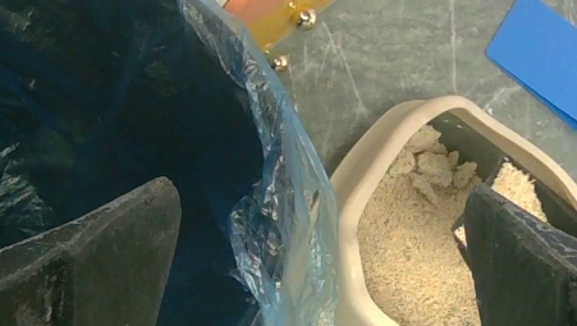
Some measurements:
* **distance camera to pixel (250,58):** 26.9 cm
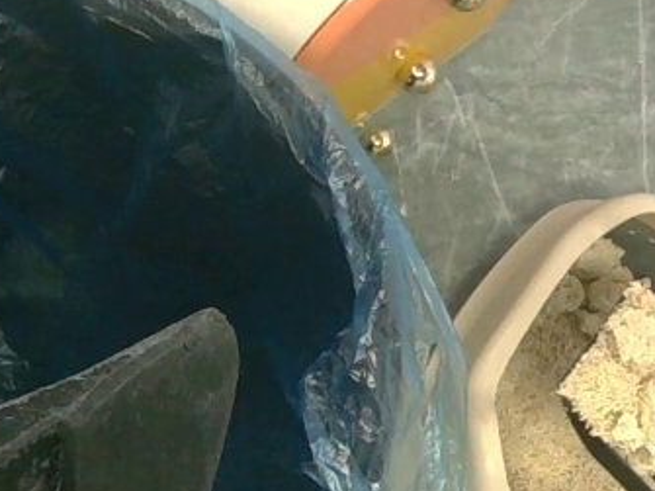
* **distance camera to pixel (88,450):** 10.0 cm
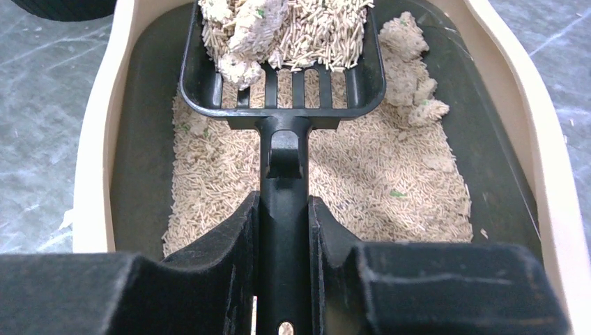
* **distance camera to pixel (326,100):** 16.6 cm
